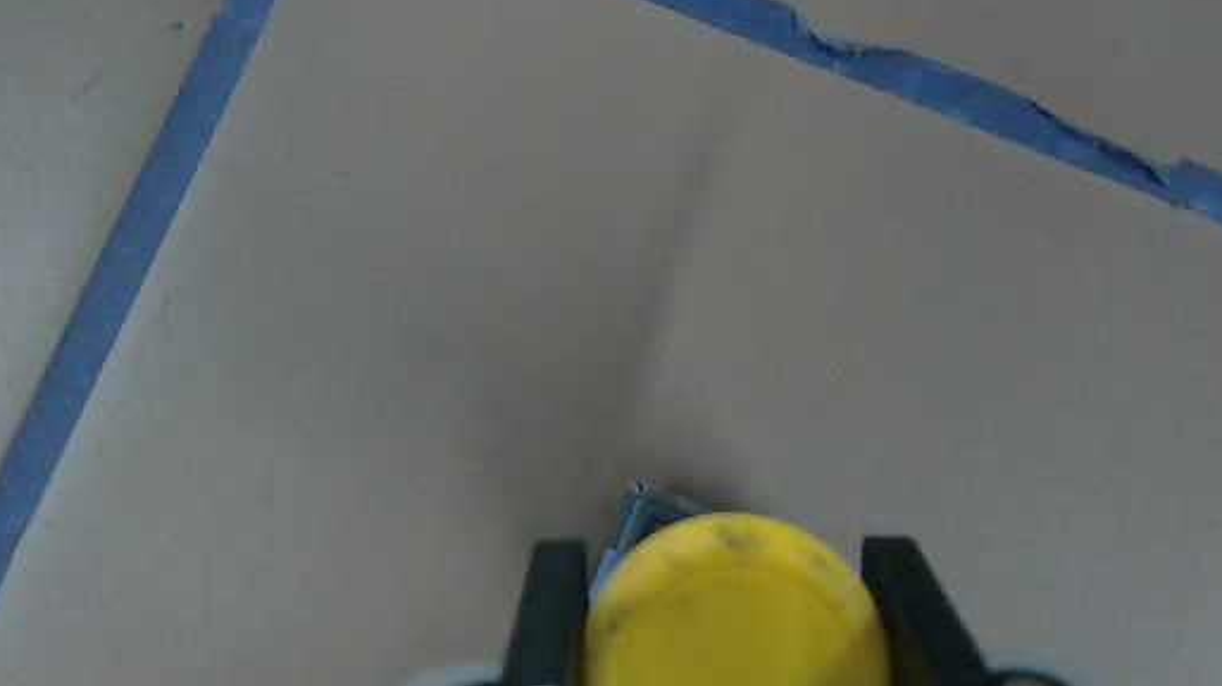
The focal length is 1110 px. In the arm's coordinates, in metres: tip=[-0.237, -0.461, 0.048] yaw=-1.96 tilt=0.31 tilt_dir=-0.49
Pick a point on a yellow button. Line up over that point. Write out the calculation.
Yellow button: at (734, 651)
Spot straight below the gripper: (723, 611)
Gap right in the picture ≈ -0.001 m
Gap up in the picture ≈ -0.001 m
Picture right, in the arm's axes = (cos(yaw), sin(yaw)) = (cos(-1.96), sin(-1.96)) = (-0.379, -0.925)
Picture up, in the arm's axes = (-sin(yaw), cos(yaw)) = (0.925, -0.379)
Move = gap right × picture right + gap up × picture up = -0.001 × (-0.379, -0.925) + (-0.001) × (0.925, -0.379) = (-0.001, 0.001) m
Target = tip + move = (-0.237, -0.461) + (-0.001, 0.001) = (-0.238, -0.460) m
Length of the move = √((-0.001)² + 0.001²) = 0.001 m
Already lined up (within 0.02 m)? 0.001 < 0.02, so yes
